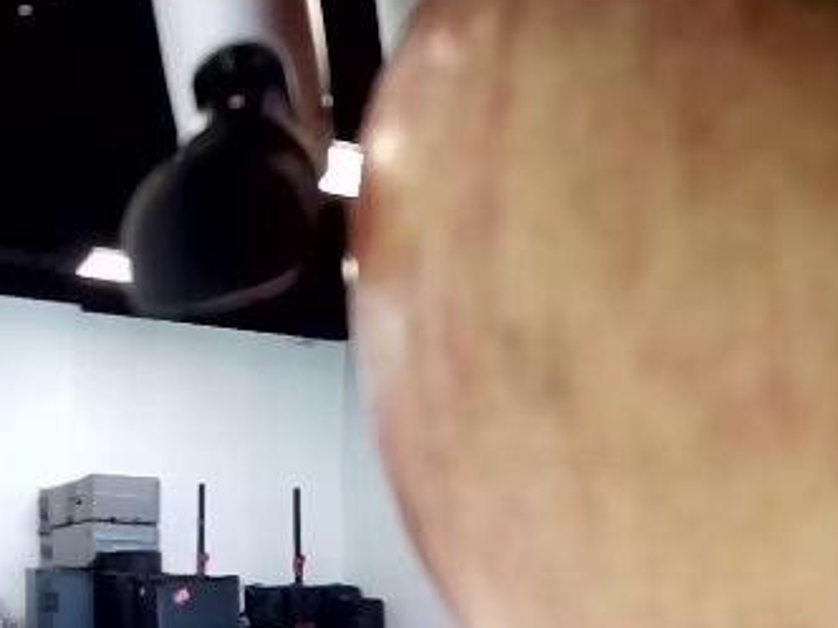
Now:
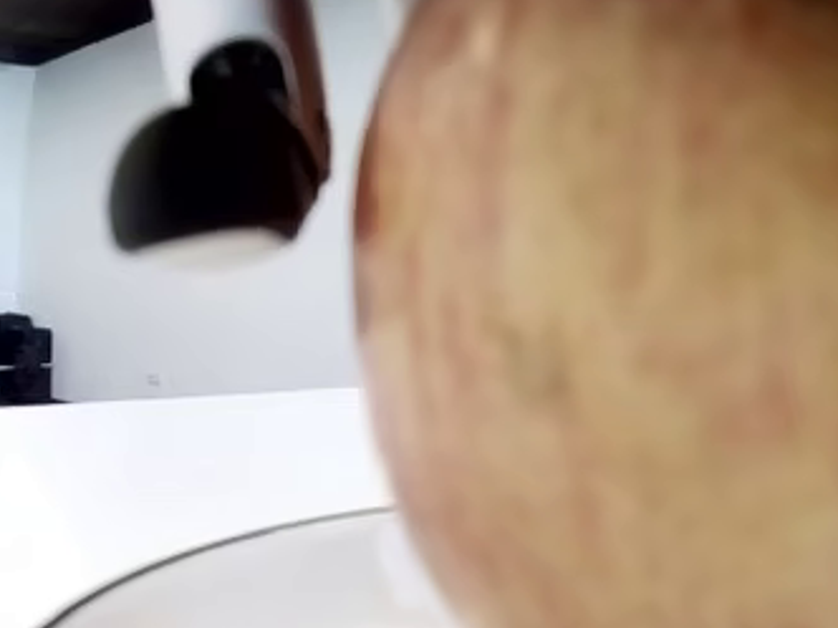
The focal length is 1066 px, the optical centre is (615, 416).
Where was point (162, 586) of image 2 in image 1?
out of view
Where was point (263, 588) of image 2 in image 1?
out of view
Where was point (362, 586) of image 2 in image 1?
out of view
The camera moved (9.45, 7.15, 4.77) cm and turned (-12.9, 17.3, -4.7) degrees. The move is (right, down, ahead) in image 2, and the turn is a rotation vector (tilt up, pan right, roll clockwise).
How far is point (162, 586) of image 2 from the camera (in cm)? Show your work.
Same point in image 1: out of view, so can't triangulate
Depth by eye ≈ 9.9 cm
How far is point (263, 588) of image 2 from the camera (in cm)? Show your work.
Same point in image 1: out of view, so can't triangulate
Depth by eye ≈ 11.4 cm
